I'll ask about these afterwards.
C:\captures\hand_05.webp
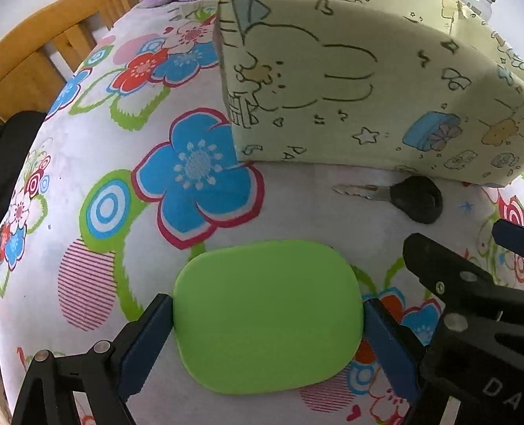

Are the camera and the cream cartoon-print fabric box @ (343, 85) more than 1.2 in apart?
yep

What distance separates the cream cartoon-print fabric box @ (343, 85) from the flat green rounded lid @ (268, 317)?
3.9 in

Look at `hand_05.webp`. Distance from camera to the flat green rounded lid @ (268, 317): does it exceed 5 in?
nope

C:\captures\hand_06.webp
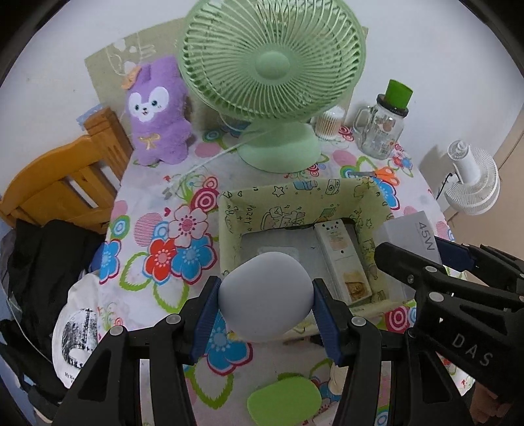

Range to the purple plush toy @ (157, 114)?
11.0 in

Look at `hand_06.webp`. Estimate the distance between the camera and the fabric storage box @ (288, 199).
8.9 in

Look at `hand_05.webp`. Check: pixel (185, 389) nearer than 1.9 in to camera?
nope

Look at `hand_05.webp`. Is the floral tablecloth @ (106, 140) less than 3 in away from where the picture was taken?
nope

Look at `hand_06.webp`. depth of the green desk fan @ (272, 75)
6.4 in

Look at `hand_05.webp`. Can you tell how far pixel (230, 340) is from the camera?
3.8 in

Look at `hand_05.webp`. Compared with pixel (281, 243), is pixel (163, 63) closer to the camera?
nope

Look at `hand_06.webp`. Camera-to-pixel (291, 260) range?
4.4 in

